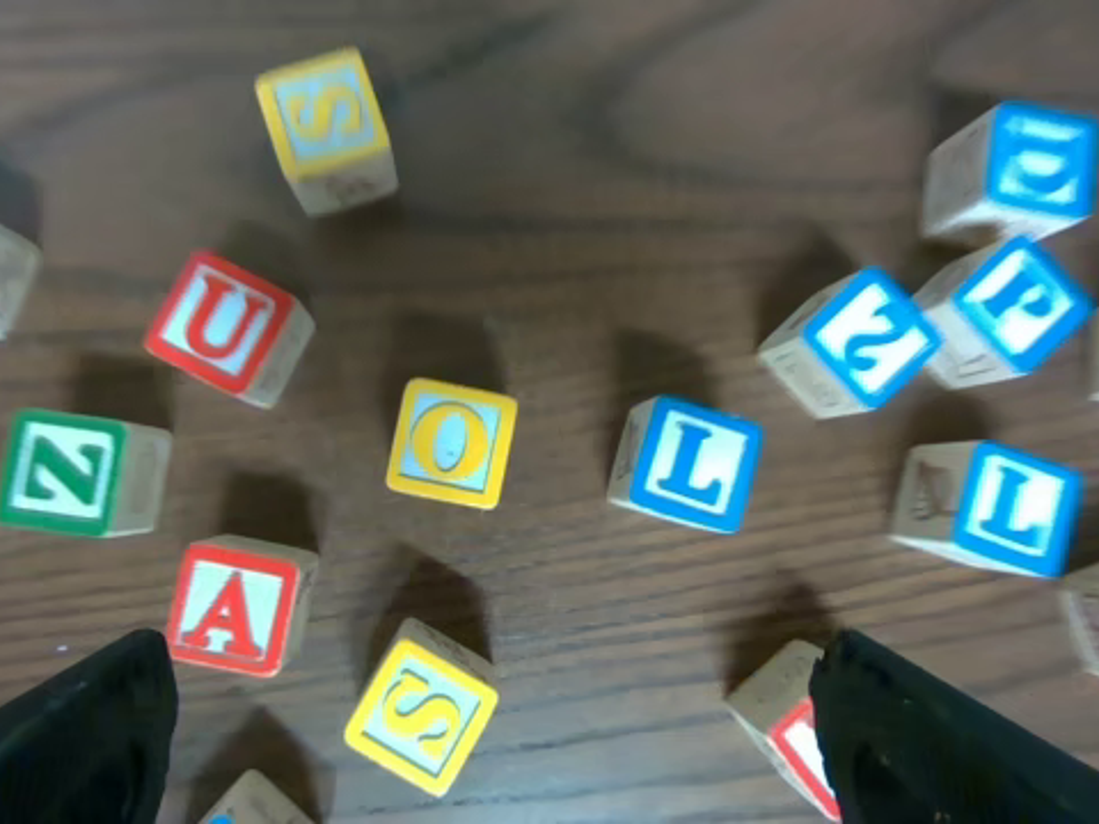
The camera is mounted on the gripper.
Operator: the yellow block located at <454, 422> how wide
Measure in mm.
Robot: roughly 29 mm
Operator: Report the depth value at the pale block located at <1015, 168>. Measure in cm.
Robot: Somewhere near 20.8 cm.
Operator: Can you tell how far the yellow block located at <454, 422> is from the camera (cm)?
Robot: I'd estimate 19.3 cm.
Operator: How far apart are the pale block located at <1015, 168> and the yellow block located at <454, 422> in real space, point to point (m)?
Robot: The distance is about 0.174 m.
